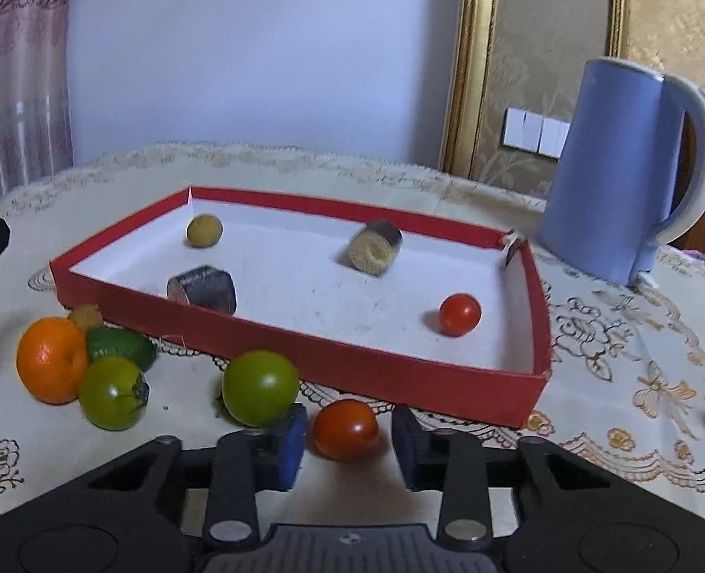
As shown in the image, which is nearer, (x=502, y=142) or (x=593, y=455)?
(x=593, y=455)

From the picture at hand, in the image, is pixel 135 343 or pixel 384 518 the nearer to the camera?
pixel 384 518

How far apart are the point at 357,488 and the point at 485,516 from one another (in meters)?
0.104

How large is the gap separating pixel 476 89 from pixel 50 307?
887mm

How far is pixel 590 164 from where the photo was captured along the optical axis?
1.139 ft

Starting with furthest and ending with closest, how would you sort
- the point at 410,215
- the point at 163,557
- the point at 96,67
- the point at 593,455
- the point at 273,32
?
the point at 96,67
the point at 273,32
the point at 410,215
the point at 593,455
the point at 163,557

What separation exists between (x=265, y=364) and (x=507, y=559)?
0.445ft

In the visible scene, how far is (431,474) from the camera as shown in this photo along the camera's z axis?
90 millimetres

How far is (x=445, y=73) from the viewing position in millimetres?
888

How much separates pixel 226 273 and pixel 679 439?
299 mm

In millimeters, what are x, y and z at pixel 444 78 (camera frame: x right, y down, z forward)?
(228, -526, 896)

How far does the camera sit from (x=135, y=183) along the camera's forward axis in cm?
52.2

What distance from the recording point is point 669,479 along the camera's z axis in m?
0.147

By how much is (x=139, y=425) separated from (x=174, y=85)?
1.135 m

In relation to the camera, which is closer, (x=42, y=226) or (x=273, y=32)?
(x=42, y=226)

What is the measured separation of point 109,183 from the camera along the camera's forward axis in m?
0.527

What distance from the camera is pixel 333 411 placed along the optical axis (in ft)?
0.524

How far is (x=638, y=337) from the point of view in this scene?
267mm

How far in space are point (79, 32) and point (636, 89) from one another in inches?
59.27

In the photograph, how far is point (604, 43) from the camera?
2.248ft

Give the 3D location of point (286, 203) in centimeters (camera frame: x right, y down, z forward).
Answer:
(-6.2, -7.9, 36.8)

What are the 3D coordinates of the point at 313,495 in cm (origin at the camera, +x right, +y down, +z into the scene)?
(-1.6, 8.3, 14.4)

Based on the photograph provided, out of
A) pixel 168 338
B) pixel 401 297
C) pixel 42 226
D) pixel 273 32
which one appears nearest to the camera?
pixel 168 338
